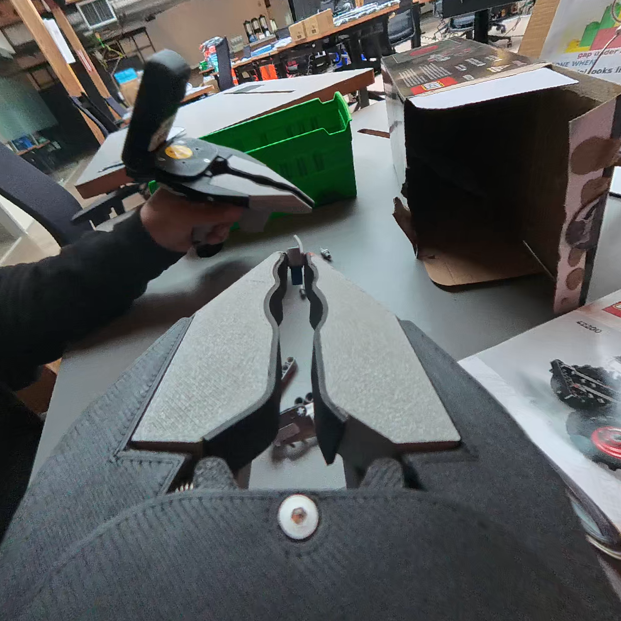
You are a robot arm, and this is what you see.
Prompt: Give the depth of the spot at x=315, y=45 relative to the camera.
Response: Roughly 111.8 inches.

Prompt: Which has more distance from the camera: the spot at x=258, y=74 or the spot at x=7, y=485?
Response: The spot at x=258, y=74.

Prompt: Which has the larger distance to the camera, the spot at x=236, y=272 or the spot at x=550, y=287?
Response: The spot at x=236, y=272.

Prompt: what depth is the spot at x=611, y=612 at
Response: Roughly 1.9 inches.

